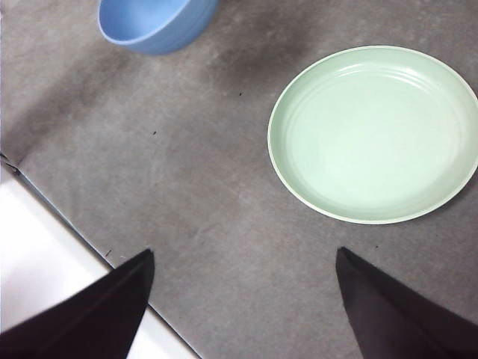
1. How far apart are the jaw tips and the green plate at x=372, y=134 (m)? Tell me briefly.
The separation between the fingertips and the green plate at x=372, y=134 measures 0.276 metres.
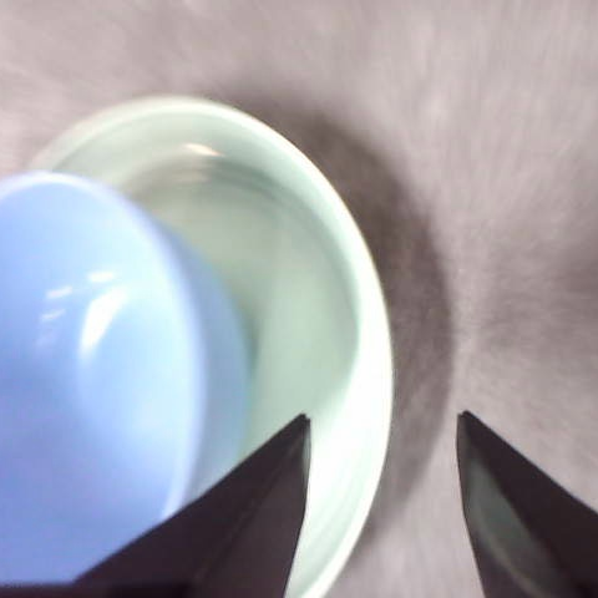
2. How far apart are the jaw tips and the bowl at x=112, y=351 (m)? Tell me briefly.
The separation between the fingertips and the bowl at x=112, y=351 measures 0.149 metres.
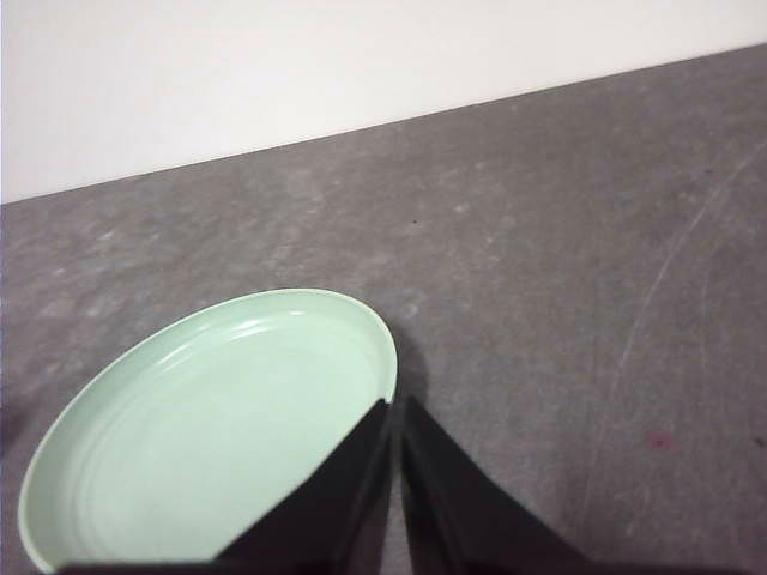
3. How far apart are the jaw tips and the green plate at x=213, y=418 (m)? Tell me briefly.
The separation between the fingertips and the green plate at x=213, y=418 measures 0.224 metres.
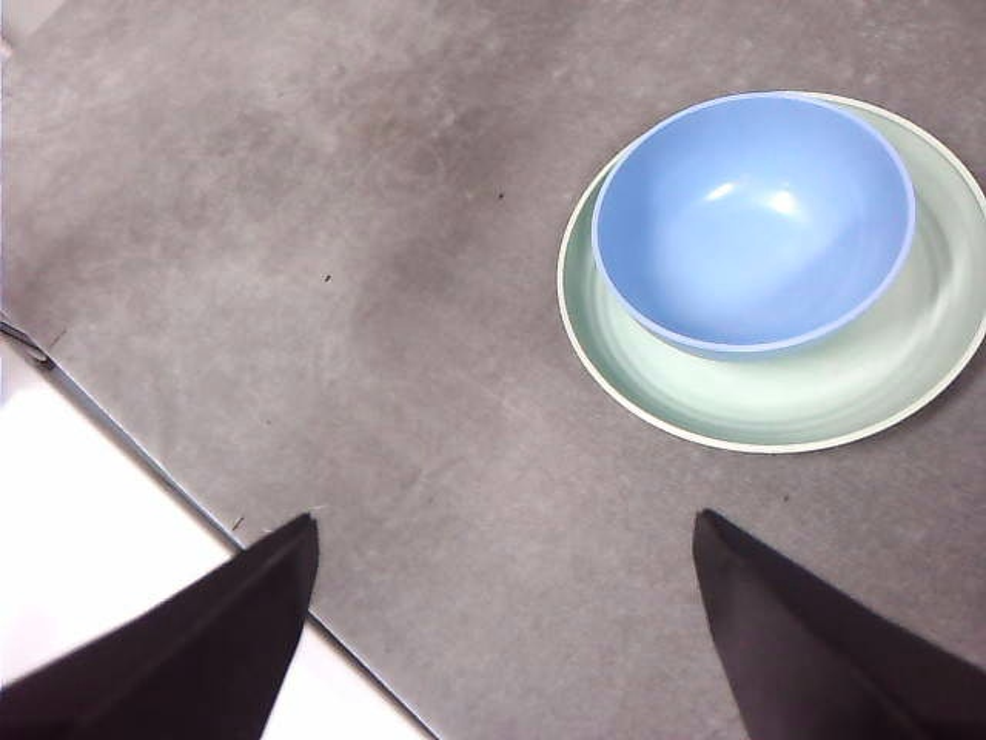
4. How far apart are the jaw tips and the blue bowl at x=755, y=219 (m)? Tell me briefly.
The separation between the fingertips and the blue bowl at x=755, y=219 measures 0.307 metres.
